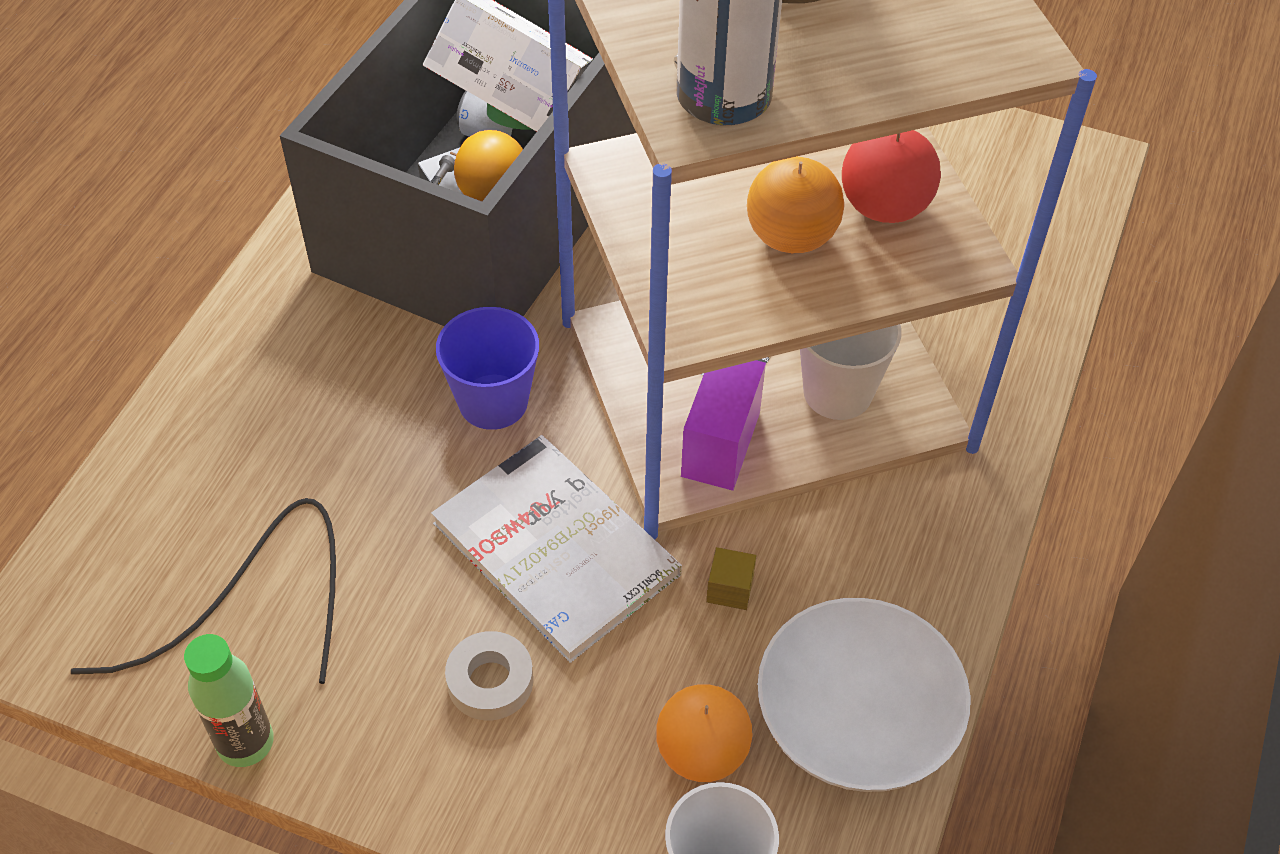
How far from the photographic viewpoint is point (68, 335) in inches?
95.37

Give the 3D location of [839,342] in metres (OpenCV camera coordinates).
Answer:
(0.171, -0.073, 1.358)

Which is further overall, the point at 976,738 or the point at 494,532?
the point at 976,738

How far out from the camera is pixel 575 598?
1.237m

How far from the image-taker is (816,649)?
1.215m

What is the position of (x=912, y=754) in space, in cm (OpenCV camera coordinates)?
(20.2, 24.2, 116.9)

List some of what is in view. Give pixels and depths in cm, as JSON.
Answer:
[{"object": "bowl", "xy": [863, 694], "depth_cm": 120.5}]

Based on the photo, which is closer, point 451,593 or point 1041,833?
point 451,593

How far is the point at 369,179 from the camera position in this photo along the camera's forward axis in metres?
1.308

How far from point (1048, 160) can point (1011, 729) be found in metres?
0.824

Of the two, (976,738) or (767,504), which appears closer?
(767,504)

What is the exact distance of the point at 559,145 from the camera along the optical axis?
124.2cm

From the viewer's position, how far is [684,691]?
1.149 m

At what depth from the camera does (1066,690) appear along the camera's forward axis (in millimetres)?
2084

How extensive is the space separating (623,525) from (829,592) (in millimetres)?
174

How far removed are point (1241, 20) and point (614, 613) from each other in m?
2.194

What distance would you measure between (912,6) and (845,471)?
0.411 metres

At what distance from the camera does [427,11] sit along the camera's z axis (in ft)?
4.757
